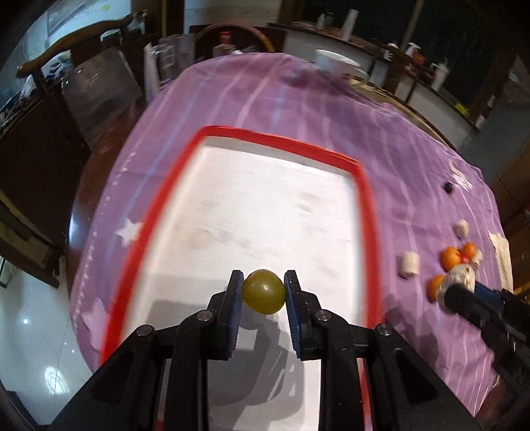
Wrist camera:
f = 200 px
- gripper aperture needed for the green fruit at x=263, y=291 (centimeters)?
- For the green fruit at x=263, y=291, the width is 2.7cm.
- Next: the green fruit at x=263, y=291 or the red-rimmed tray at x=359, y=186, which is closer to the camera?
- Of the two, the green fruit at x=263, y=291 and the red-rimmed tray at x=359, y=186, the one nearest the camera is the green fruit.
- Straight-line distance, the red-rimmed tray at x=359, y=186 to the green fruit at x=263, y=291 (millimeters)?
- The real-world distance between the red-rimmed tray at x=359, y=186 and the green fruit at x=263, y=291 is approximately 179mm.
